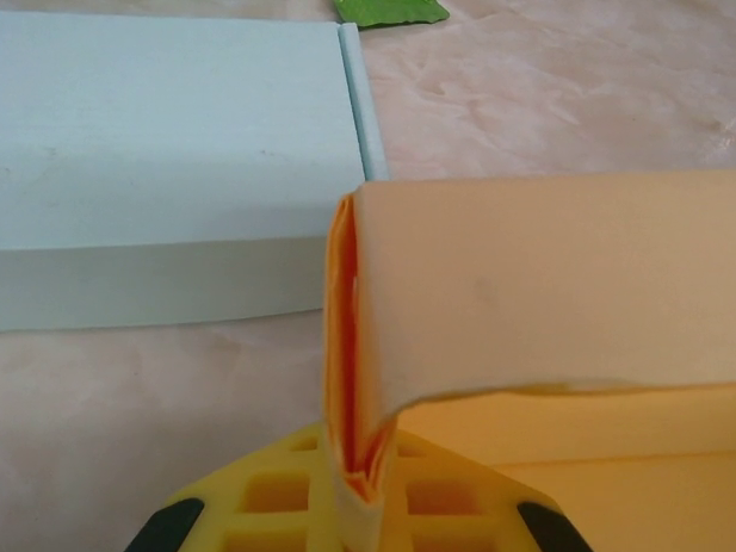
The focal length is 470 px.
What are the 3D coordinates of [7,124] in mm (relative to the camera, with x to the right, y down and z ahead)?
(-105, -44, 133)

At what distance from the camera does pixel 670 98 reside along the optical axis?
0.261 m

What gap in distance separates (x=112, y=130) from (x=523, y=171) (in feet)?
0.544

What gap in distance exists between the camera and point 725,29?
308 millimetres

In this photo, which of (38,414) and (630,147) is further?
(630,147)

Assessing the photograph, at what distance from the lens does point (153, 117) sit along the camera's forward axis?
0.142 meters

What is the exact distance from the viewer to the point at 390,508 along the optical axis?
0.061m

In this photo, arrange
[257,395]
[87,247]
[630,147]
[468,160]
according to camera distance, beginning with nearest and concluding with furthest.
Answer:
[87,247], [257,395], [468,160], [630,147]

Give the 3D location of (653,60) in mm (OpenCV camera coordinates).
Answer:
(168, -127, 278)

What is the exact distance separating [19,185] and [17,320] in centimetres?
4.2

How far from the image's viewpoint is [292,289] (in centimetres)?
14.9

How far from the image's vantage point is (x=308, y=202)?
0.441 feet

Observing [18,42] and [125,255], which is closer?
[125,255]

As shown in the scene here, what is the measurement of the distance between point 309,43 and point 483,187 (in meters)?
0.135

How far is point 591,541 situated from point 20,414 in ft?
0.546

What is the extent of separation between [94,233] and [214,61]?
7.6 centimetres

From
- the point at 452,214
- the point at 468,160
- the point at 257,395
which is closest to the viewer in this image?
the point at 452,214

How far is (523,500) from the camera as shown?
6.4cm

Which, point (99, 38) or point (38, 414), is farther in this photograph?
point (99, 38)

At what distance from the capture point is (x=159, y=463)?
0.433ft

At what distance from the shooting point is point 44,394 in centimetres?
13.7

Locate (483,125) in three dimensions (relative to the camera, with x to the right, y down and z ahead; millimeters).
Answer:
(55, -72, 226)

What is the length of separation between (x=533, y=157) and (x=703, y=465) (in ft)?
0.456
